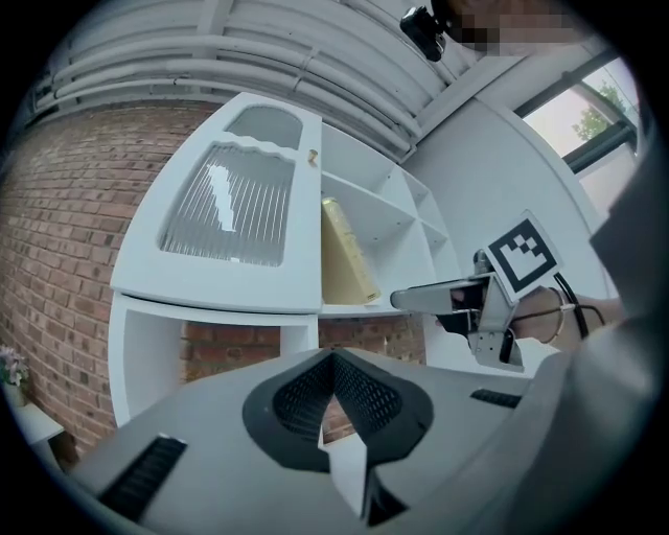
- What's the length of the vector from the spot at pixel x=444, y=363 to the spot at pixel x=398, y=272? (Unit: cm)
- approximately 51.8 cm
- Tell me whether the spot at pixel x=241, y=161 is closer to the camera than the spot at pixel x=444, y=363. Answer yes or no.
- yes
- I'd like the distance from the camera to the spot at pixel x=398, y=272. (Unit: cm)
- approximately 58.0 cm
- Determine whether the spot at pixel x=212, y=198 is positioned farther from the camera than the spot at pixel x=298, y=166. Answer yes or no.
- no
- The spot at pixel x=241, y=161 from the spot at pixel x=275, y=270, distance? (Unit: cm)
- approximately 23.3 cm
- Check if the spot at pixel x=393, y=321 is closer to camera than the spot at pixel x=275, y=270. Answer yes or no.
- no
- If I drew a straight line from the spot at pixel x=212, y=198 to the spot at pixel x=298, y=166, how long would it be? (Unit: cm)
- approximately 18.3 cm
